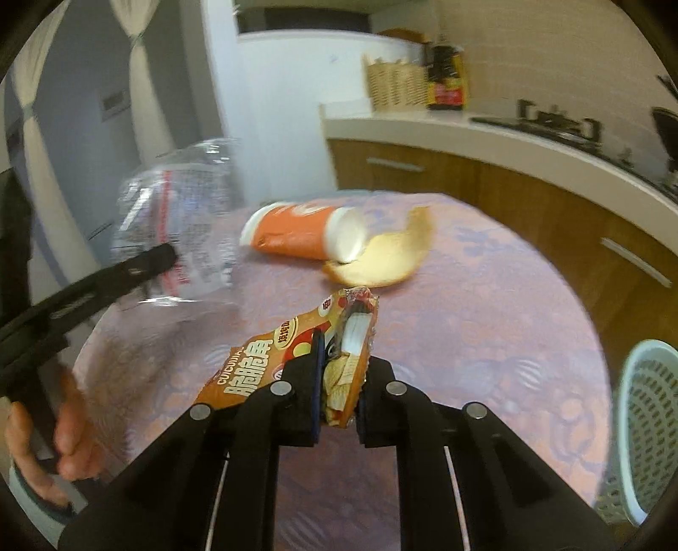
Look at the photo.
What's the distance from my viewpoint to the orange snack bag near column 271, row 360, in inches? I'd say 5.0 in.
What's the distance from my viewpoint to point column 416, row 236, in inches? I'd say 8.7 in.
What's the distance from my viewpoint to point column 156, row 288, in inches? I'd say 5.8 in.
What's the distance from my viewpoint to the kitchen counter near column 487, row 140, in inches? I'd say 11.8 in.
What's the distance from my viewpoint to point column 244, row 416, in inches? I'd say 2.5 in.
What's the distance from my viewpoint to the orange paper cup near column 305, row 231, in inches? I'd say 9.2 in.
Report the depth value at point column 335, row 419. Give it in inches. 3.0 in or so.
